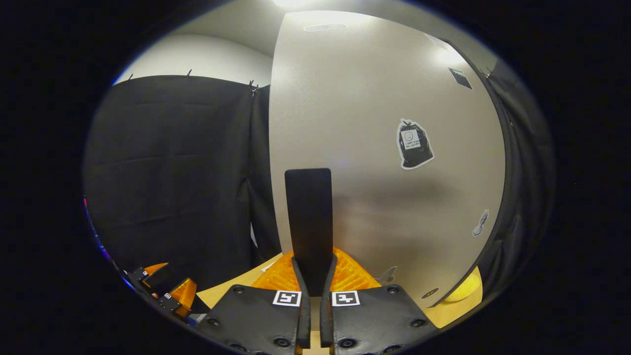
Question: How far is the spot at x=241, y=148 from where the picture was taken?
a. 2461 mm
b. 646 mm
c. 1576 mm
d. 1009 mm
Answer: d

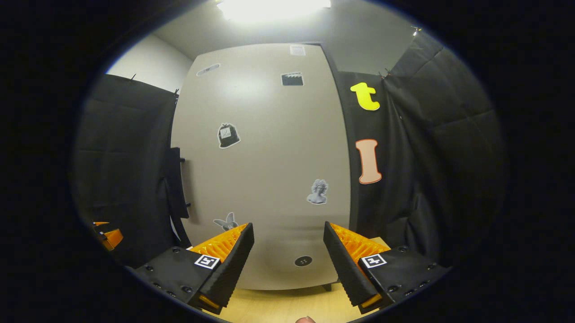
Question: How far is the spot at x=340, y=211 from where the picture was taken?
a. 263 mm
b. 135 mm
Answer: a

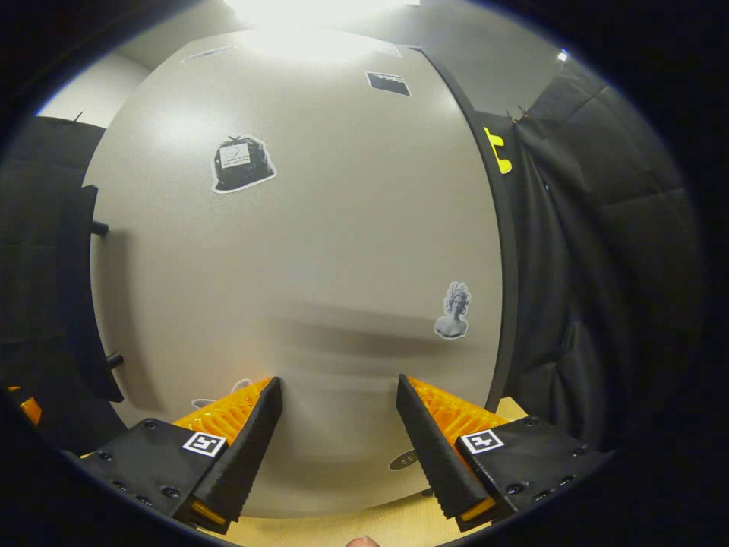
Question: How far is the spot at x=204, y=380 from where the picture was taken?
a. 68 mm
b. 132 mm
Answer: b

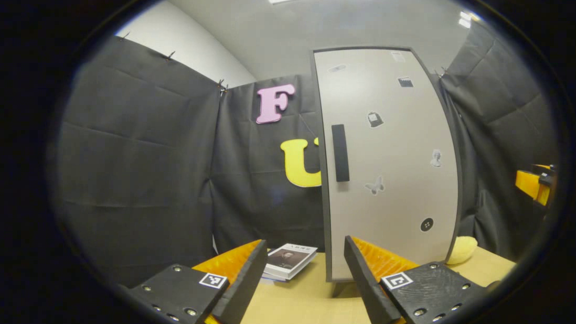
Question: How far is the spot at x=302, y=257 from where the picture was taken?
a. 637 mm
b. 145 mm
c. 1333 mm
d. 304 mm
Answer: a

